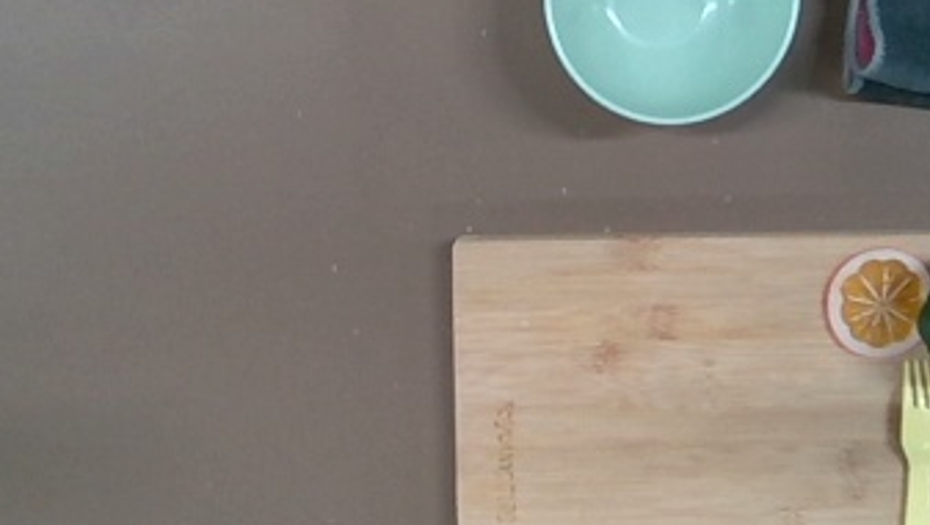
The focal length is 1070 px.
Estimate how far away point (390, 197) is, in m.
0.57
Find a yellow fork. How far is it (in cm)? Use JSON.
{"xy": [923, 429], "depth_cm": 55.8}
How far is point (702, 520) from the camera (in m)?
0.58
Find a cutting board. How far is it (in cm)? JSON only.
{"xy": [666, 421], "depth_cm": 57.2}
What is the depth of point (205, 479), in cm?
59.6
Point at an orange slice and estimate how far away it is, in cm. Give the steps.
Location: (876, 297)
Edges: (862, 355), (887, 251)
Size in pixels = √((887 − 862)² + (355 − 251)²) = 107 px
Real size ≈ 5.7 cm
Depth = focal length × real size ÷ size in pixels = 1070 × 5.7 ÷ 107 = 57.0 cm
